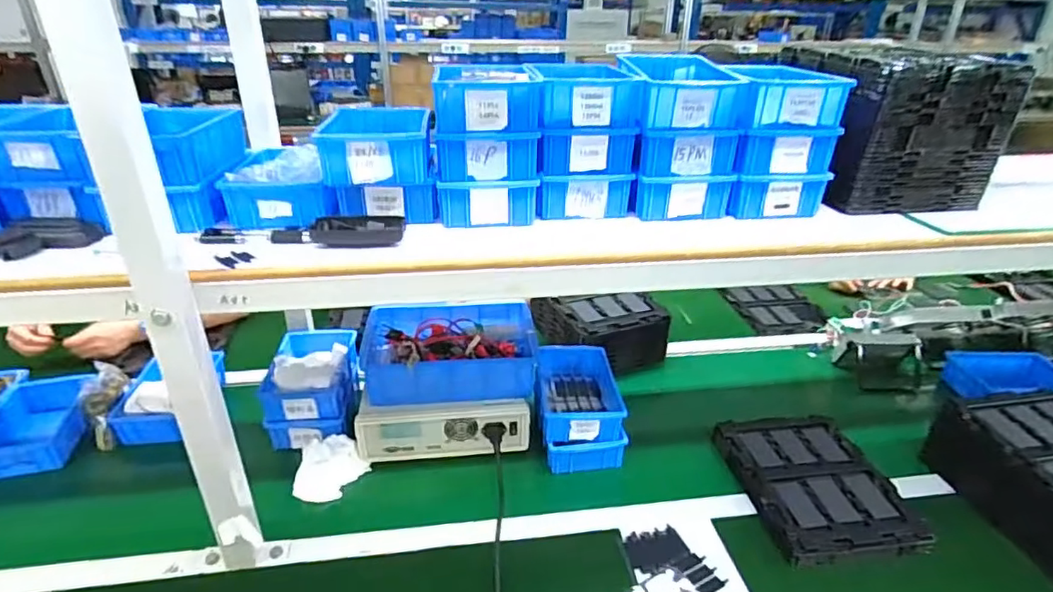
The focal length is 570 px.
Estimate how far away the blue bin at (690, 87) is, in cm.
84.7
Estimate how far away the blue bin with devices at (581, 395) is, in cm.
104.6
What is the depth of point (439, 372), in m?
1.03
